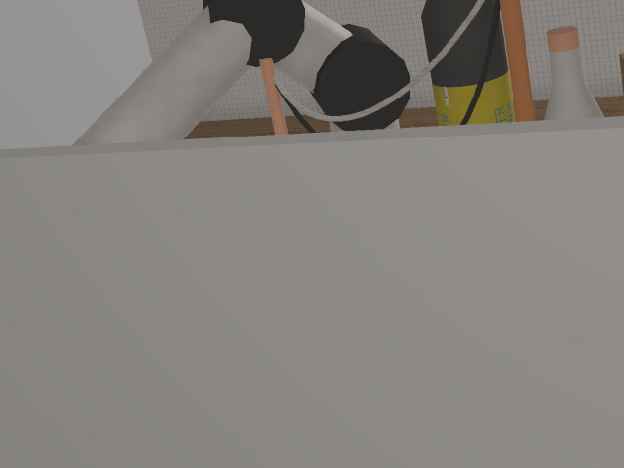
Does pixel 370,56 fall at a range of less than 0.8 m from the camera? True or false?
False.
Distance of pixel 191,88 from the lens? Answer in metres. Just the number.
1.31
For pixel 193,6 and pixel 376,413, which is farther from the camera?
pixel 193,6
